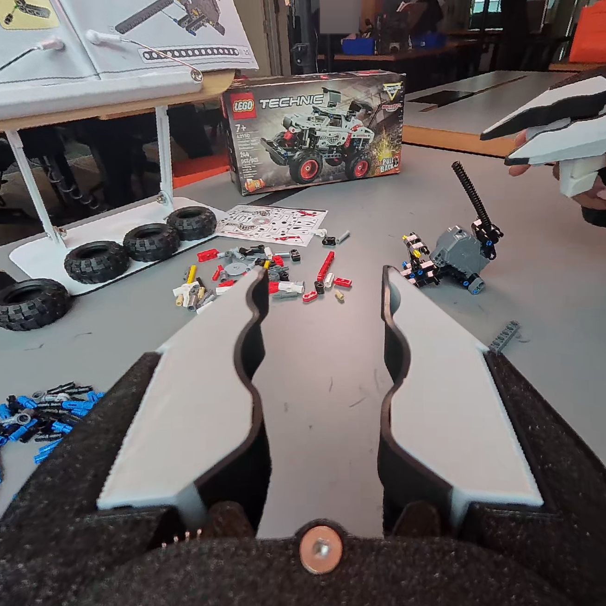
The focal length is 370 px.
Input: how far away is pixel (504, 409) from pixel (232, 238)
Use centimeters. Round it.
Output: 42 centimeters
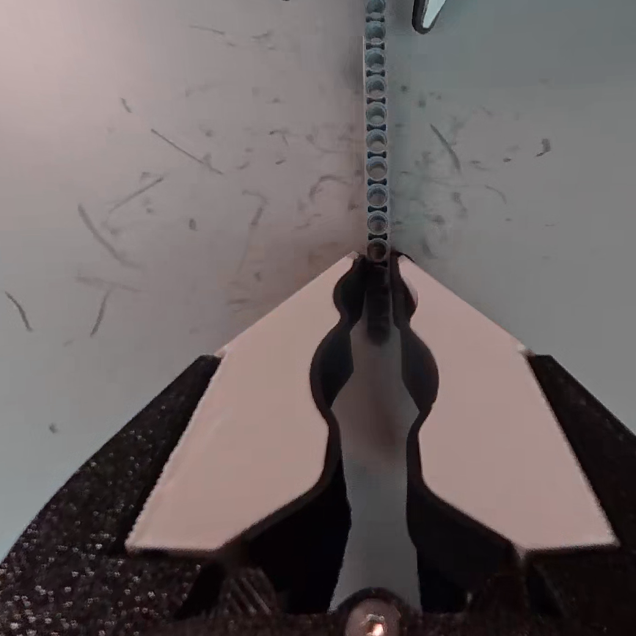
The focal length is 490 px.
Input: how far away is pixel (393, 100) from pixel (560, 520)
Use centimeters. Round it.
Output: 14 centimeters
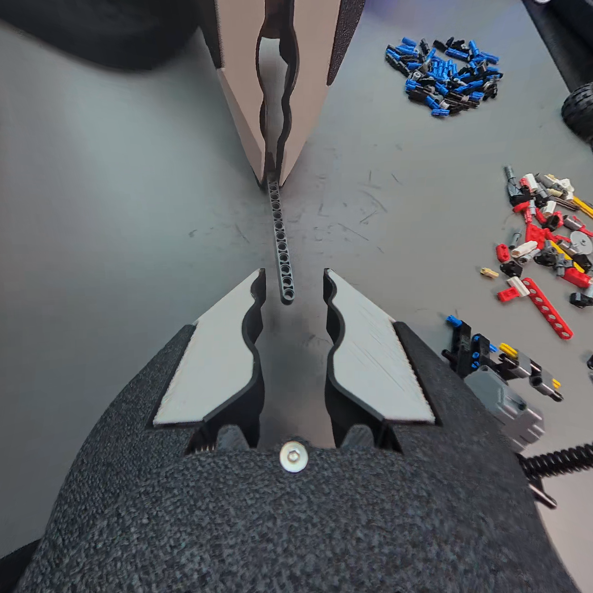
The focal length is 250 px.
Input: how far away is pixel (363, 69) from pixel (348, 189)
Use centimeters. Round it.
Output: 14 centimeters
